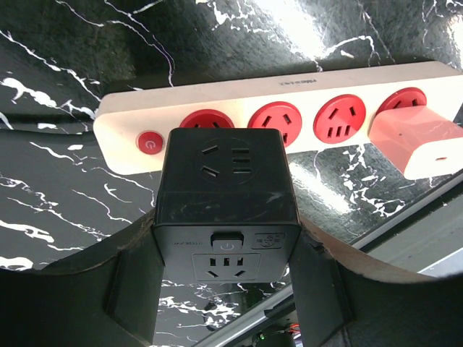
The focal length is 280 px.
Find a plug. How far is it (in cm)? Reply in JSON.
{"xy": [422, 142], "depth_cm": 15.7}
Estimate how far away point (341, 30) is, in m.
0.181
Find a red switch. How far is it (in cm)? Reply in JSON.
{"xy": [150, 141], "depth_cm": 17.4}
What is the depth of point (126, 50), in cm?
16.7
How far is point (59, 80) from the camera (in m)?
0.171
